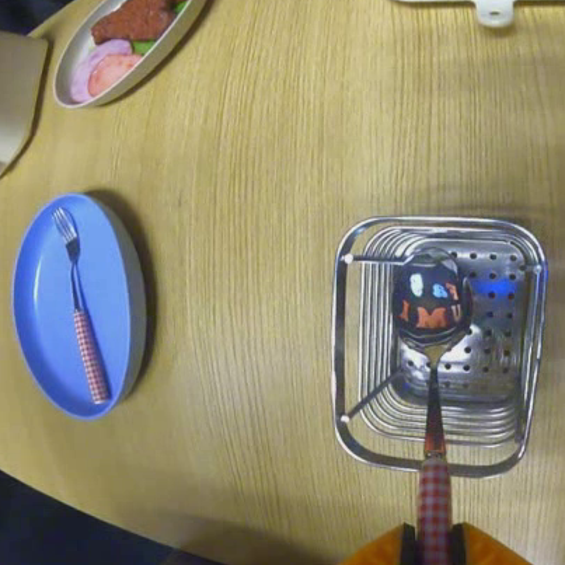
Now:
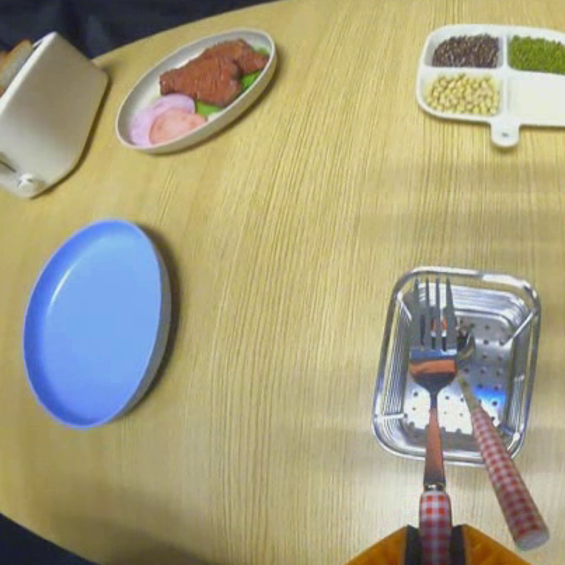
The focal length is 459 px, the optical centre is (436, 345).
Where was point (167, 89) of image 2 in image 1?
[100, 38]
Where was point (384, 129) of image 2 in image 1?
[344, 26]
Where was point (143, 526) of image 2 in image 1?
[166, 497]
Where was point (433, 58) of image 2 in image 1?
out of view
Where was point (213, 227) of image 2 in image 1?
[167, 172]
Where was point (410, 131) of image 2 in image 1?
[374, 22]
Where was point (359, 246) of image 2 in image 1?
[328, 168]
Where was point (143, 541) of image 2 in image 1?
[170, 511]
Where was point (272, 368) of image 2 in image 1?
[254, 324]
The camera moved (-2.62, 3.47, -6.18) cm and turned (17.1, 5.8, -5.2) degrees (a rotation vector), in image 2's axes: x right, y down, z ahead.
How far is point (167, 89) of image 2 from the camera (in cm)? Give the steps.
Same point in image 1: (100, 38)
Lens distortion: too large to triangulate
Depth by eye ≈ 37.0 cm
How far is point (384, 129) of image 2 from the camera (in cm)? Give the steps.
Same point in image 1: (344, 26)
Lens distortion: too large to triangulate
Depth by eye ≈ 35.2 cm
